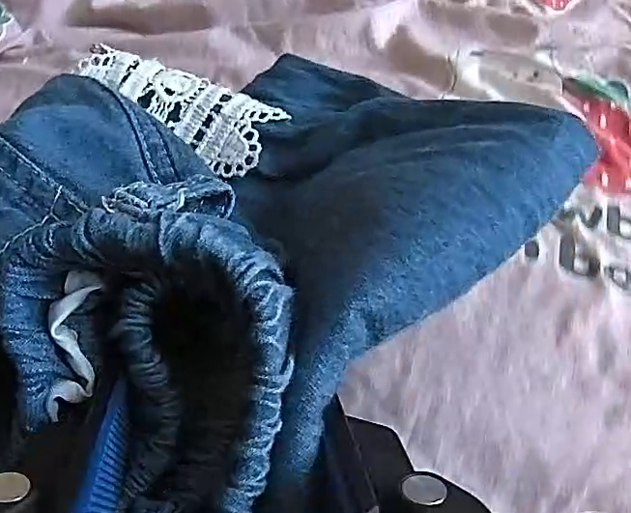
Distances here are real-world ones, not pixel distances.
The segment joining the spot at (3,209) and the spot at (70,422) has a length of 63 mm.
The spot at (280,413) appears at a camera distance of 98 mm.
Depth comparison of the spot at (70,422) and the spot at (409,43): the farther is the spot at (409,43).
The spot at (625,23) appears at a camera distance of 420 mm.
